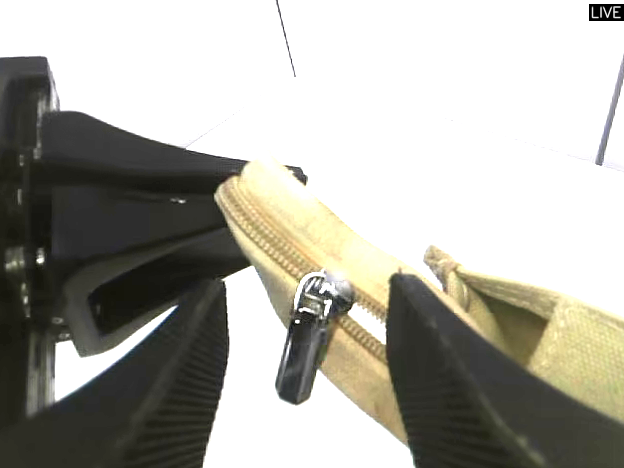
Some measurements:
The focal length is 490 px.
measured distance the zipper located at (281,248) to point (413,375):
4.7 cm.
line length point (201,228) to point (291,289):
3.2 cm.
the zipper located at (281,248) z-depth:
12.8 cm.
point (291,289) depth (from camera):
12.6 cm.
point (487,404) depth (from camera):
6.9 cm.
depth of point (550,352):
14.0 cm.
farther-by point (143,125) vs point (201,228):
53.4 cm.
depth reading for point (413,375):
10.0 cm.
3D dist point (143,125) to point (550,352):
63.7 cm.
